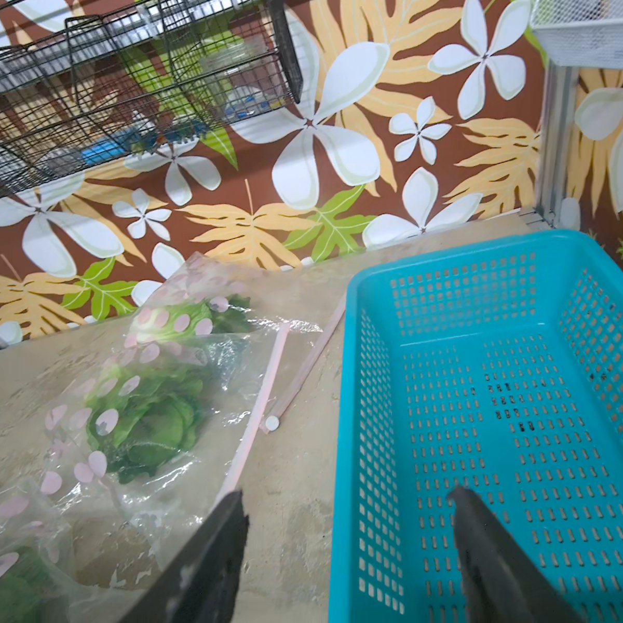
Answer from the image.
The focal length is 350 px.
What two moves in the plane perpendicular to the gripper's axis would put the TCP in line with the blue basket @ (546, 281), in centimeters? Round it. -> right by 23 cm, down by 6 cm
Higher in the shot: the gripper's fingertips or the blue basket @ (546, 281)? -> the blue basket @ (546, 281)
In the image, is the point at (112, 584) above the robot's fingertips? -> no
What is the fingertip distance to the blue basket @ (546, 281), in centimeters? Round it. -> 39 cm
